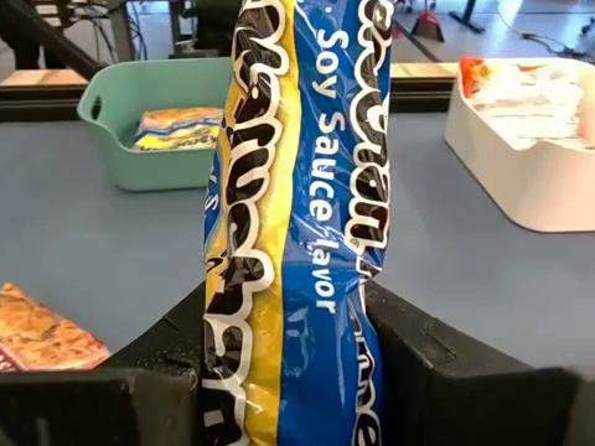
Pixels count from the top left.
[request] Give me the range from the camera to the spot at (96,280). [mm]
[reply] 279 millimeters
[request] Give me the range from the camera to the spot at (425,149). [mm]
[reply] 456 millimeters
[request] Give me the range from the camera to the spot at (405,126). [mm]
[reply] 494 millimeters
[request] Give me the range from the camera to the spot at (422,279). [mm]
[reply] 306 millimeters
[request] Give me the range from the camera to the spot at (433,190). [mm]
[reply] 395 millimeters
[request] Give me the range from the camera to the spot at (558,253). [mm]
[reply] 338 millimeters
